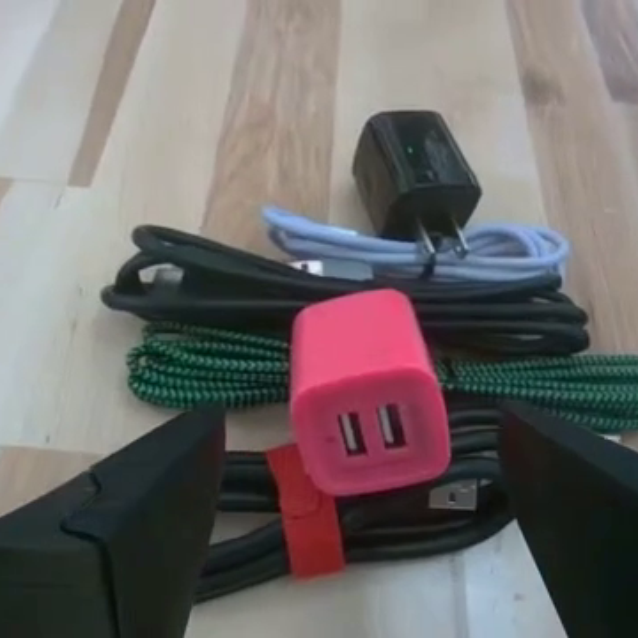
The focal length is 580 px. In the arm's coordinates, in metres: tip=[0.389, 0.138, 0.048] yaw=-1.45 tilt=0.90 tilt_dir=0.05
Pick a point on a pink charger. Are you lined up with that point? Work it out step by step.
Pink charger: at (357, 389)
Spot straight below the gripper: (349, 455)
Error right in the picture ≈ -0.001 m
Error up in the picture ≈ 0.010 m
Picture right, in the arm's axes = (cos(yaw), sin(yaw)) = (cos(-1.45), sin(-1.45)) = (0.121, -0.993)
Picture up, in the arm's axes = (-sin(yaw), cos(yaw)) = (0.993, 0.121)
Move = error right · picture right + error up · picture up = -0.001 · (0.121, -0.993) + 0.010 · (0.993, 0.121) = (0.010, 0.002) m
Goal = tip + move = (0.389, 0.138) + (0.010, 0.002) = (0.399, 0.140) m
Length of the move = √(0.010² + 0.002²) = 0.010 m
Lined up (within 0.02 m)? 0.010 < 0.02, so yes
